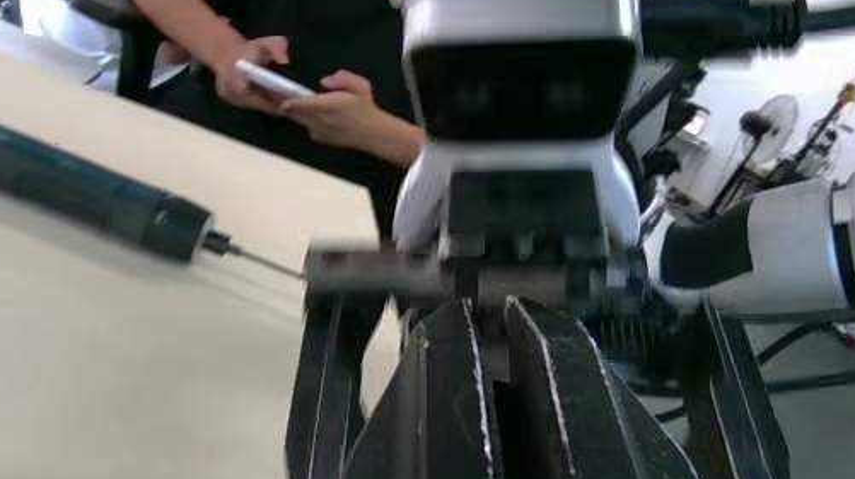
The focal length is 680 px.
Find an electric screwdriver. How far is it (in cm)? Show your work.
Pixel: (62, 188)
Edges: (102, 229), (124, 175)
Span in the image = sqrt((124 - 102)**2 + (229 - 175)**2) = 58 px
Physical span ~ 3.8 cm
Depth = focal length * physical span / span in the image = 680 * 3.8 / 58 = 44.6 cm
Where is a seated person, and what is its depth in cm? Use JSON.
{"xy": [301, 62], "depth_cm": 90.8}
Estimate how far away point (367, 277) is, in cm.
13.6
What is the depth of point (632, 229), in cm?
15.0
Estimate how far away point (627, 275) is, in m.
0.139
